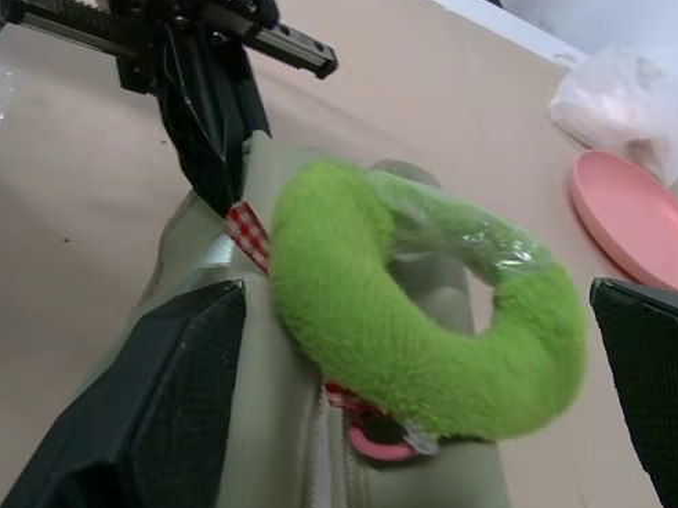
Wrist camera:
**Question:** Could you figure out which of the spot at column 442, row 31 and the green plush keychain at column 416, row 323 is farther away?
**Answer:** The spot at column 442, row 31 is farther.

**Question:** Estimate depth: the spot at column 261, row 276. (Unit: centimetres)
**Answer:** Estimated at 11.7 cm.

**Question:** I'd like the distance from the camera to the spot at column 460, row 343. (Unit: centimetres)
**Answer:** It's roughly 10.8 cm from the lens.

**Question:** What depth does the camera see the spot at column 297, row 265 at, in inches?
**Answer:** 4.2 in or so.

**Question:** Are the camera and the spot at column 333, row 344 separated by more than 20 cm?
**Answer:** No.

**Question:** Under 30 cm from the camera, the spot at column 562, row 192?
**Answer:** No.

